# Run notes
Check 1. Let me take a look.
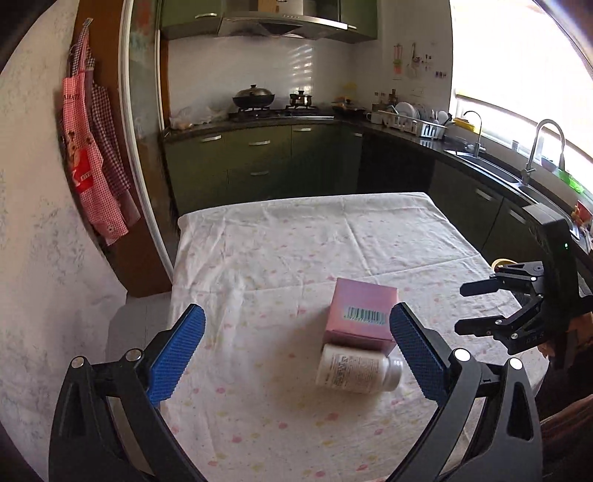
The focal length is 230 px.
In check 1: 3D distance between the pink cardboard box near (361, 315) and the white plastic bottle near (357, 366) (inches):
2
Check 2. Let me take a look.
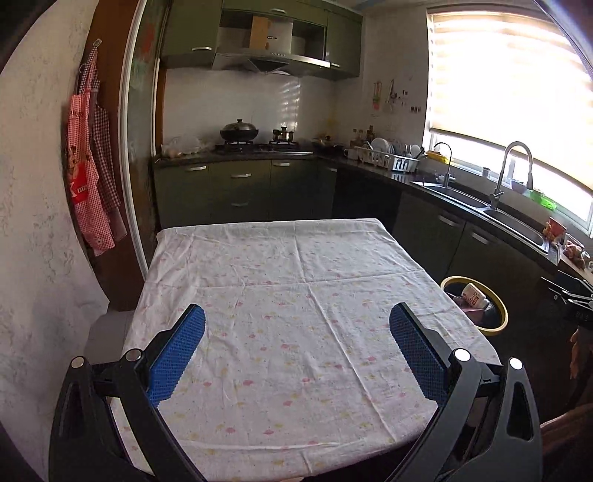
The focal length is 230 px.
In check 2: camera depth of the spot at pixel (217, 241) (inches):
21
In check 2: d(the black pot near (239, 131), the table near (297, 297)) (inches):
61
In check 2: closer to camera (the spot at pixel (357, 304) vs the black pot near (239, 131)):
spot at pixel (357, 304)
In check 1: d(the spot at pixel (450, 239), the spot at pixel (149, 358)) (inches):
22
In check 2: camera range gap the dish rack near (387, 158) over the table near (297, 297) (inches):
40
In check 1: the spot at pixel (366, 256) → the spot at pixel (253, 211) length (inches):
9
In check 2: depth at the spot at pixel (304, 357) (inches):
11
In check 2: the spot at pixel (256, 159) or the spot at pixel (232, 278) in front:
spot at pixel (232, 278)
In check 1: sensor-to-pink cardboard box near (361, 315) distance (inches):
9
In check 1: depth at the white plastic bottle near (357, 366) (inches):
7
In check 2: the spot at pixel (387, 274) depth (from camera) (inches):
18
